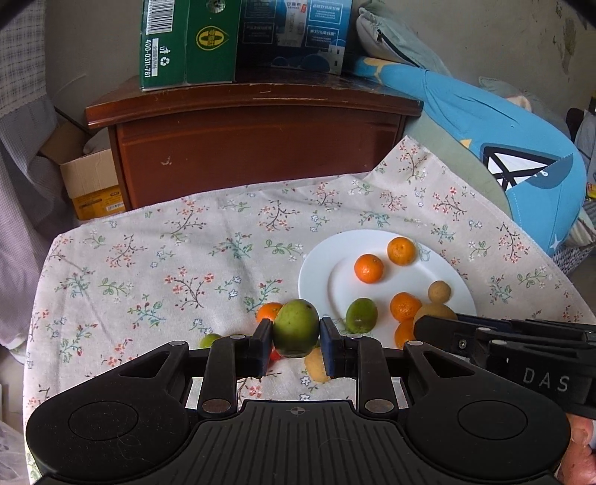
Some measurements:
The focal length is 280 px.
Prompt: Find the difference in distance from the camera, pixel column 383, row 130 versus pixel column 91, row 369. I need it in cm. Tell me briefly.
Response: Pixel column 383, row 130 sits 22.9 cm further back.

Prompt: What's nearer the camera in this picture, pixel column 273, row 208 or pixel column 234, row 266? Tell me briefly.
Response: Pixel column 234, row 266 is in front.

Prompt: What's the camera's distance to pixel column 478, row 115 (cm)? Tell me briefly.
Response: It's about 29.7 cm away.

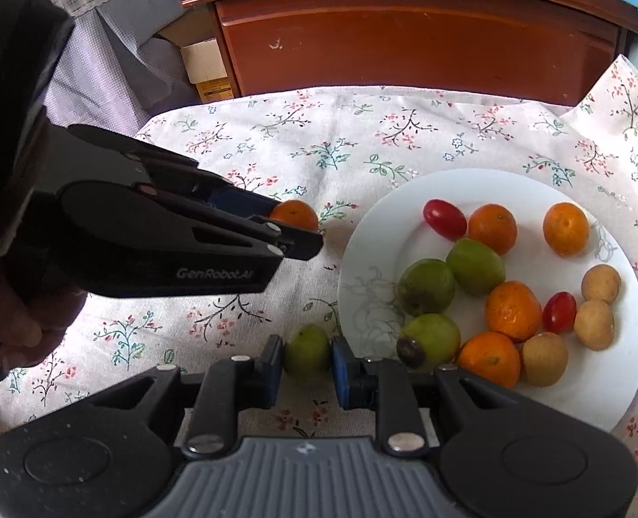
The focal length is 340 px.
Prompt: Find the difference in distance from the camera, pixel column 530, row 21 versus pixel column 460, row 499. I need it in cm. Tell me briefly.
Response: Pixel column 530, row 21 sits 17.9 cm further back.

Prompt: What's nearer the camera in this picture, pixel column 162, row 114 or pixel column 313, row 286? Tell me briefly.
Response: Pixel column 313, row 286 is in front.

Prompt: What's the camera's distance to pixel column 384, row 129 (cm)? Tell me briefly.
Response: It's about 29.8 cm away.

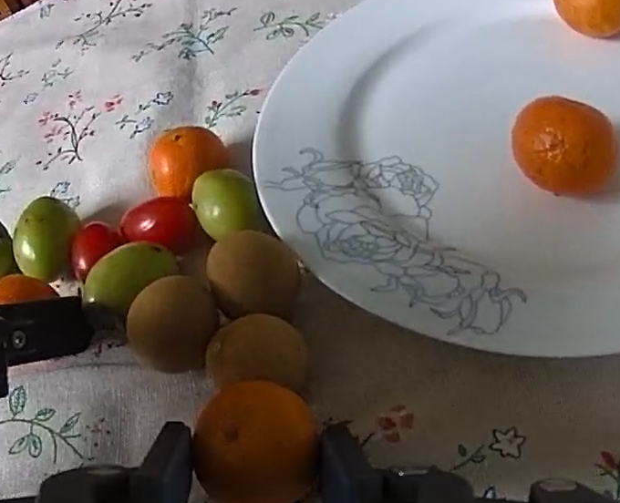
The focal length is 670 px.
Prompt: Find the difference in distance from the camera, pixel column 357, row 152 versus pixel column 165, row 384. I need it in cm. Tell me briefly.
Response: Pixel column 357, row 152 sits 3.7 cm further back.

Prompt: What's nearer the camera in this picture, pixel column 317, row 85 or pixel column 524, row 117? Tell me briefly.
Response: Pixel column 524, row 117 is in front.

Prompt: What's the camera's distance to pixel column 233, row 298 (cm)? Tell me briefly.
Response: It's about 20.0 cm away.

